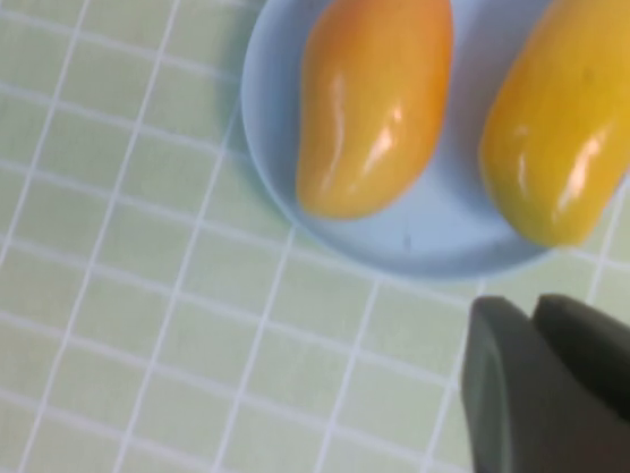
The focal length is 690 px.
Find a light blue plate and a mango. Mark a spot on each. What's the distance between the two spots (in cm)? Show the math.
Light blue plate: at (442, 231), depth ~ 34.2 cm
Mango: at (376, 58), depth ~ 29.8 cm
Offset in the image plane ~ 8.5 cm
Depth offset = 34.2 - 29.8 = 4.4 cm
Total distance = sqrt(offset in the image plane**2 + depth offset**2) = sqrt(8.5**2 + 4.4**2) = 9.6 cm
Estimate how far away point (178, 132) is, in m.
0.363
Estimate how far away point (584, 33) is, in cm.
29.4
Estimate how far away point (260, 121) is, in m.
0.352
